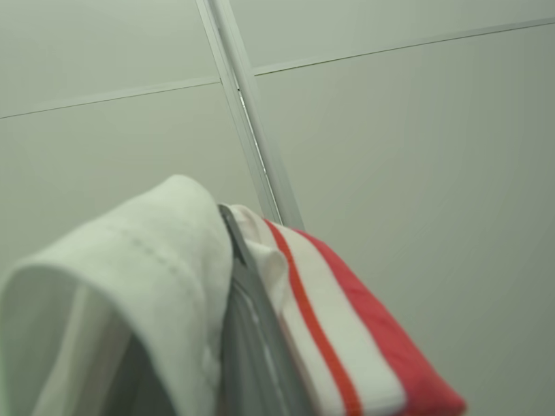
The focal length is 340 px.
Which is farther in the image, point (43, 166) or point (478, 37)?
point (478, 37)

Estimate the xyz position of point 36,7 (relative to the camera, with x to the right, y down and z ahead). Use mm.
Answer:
(-410, -349, 485)

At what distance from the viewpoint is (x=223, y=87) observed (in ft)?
1.83

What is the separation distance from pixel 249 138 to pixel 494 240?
1.509ft

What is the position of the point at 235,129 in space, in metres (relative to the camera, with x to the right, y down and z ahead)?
(-0.069, -0.132, 0.550)

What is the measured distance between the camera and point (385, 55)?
2.148 feet

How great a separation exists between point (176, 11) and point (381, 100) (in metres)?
0.40

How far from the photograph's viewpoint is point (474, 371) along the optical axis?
1.953 ft

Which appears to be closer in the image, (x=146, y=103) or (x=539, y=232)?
(x=146, y=103)

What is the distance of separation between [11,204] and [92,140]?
0.15m

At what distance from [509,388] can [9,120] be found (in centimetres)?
91.5

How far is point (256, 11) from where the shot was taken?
60.4cm

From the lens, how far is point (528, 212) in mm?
673

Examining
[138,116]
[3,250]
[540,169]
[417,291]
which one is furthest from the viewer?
[540,169]

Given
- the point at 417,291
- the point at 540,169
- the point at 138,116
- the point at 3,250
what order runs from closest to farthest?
the point at 3,250
the point at 138,116
the point at 417,291
the point at 540,169

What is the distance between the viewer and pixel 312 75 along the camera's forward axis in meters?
0.61

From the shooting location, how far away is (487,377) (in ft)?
1.97

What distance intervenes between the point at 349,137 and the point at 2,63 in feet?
1.97

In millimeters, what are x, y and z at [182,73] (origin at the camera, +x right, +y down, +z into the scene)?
(-160, -232, 543)

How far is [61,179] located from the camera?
17.83 inches

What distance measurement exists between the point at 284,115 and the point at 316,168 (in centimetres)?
10.7

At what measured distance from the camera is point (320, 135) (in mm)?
593
